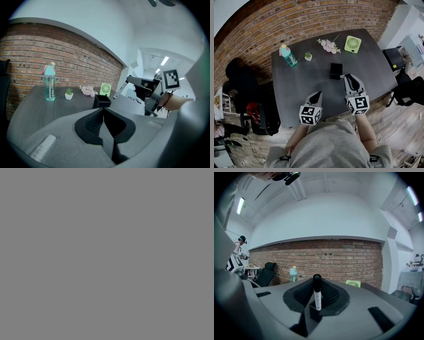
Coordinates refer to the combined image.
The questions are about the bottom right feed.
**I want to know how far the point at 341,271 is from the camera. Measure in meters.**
0.642 meters.

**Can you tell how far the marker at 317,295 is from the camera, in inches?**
4.1 inches.

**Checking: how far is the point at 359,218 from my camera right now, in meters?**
0.589 meters.

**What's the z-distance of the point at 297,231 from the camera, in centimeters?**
71.7 centimeters.

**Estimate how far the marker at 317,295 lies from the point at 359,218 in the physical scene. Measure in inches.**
43.9 inches.

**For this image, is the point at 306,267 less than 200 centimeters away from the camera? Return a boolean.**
True

